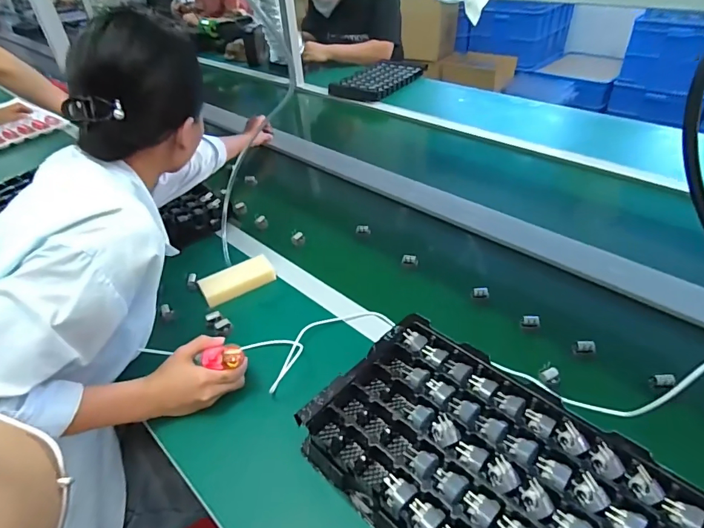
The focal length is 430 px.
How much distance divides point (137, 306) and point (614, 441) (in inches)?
20.98

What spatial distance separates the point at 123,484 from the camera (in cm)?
61.2

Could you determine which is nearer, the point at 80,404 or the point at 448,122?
the point at 80,404

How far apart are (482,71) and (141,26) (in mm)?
2450

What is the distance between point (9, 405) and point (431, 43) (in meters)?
2.55

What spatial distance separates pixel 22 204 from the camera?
56.8 centimetres

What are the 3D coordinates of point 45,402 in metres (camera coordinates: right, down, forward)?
(-0.316, 0.143, 0.443)

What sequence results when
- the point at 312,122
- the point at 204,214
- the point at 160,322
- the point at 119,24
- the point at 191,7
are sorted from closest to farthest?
the point at 119,24
the point at 160,322
the point at 204,214
the point at 312,122
the point at 191,7

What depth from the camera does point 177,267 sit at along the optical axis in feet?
2.48

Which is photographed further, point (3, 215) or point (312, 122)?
point (312, 122)

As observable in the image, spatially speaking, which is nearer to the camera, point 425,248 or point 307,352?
point 307,352

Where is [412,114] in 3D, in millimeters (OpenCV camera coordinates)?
(202, -496, 1428)

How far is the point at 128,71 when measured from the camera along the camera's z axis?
52.6 centimetres

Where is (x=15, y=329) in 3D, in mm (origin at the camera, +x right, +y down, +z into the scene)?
(-326, 63, 416)

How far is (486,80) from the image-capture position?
2.59 metres

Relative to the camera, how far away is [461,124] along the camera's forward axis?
143.5cm

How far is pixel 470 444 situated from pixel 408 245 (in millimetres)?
1188

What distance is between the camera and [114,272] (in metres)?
0.47

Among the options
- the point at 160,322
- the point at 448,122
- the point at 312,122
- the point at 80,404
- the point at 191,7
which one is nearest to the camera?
the point at 80,404

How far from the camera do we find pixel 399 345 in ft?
1.71

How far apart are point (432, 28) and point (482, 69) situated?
0.42 meters

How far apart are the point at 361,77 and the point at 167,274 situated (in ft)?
3.48

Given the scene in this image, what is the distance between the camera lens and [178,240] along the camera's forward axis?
82.0cm
